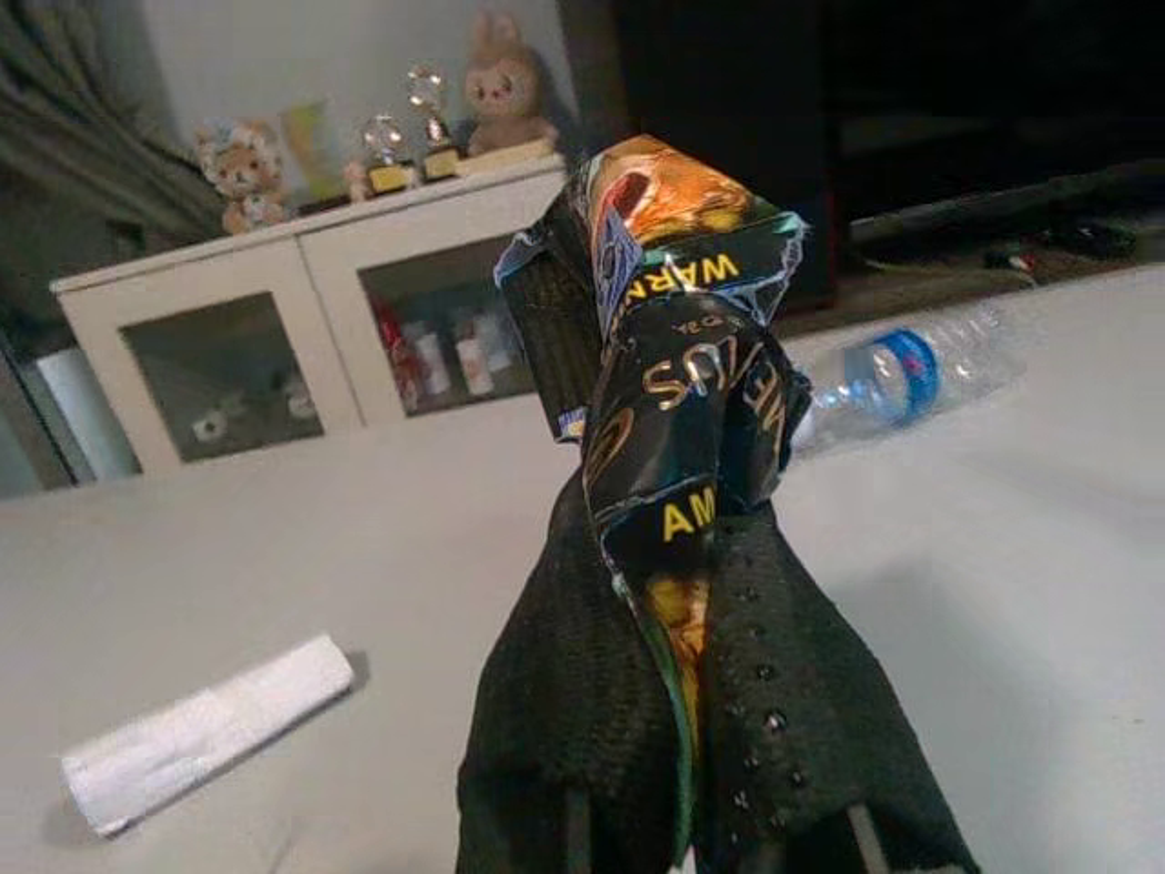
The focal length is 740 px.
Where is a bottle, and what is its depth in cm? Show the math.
Location: (943, 359)
Opposite edges: (881, 336), (913, 423)
Apparent size = √((913 - 881)² + (423 - 336)²) = 93 px
Physical size ≈ 5.0 cm
Depth = focal length × physical size / apparent size = 740 × 5.0 / 93 = 39.8 cm
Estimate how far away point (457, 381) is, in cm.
103.9
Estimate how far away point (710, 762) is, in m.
0.061
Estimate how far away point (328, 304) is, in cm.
94.7
